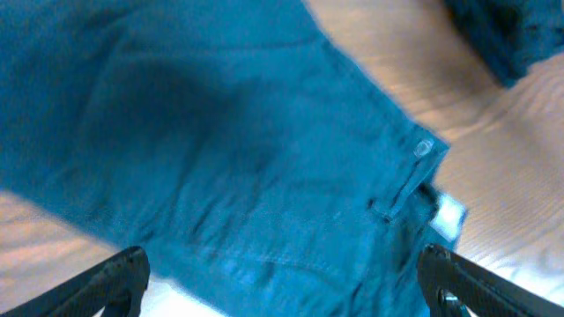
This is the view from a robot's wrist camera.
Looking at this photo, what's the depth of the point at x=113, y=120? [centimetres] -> 22.2 cm
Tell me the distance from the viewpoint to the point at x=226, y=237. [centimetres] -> 23.7 cm
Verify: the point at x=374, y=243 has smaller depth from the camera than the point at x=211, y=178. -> no
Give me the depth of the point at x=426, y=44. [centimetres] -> 37.8 cm
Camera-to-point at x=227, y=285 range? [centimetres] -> 23.0 cm
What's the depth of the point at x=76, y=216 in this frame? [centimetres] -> 20.2 cm
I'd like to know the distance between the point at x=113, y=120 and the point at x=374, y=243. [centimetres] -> 25.8 cm
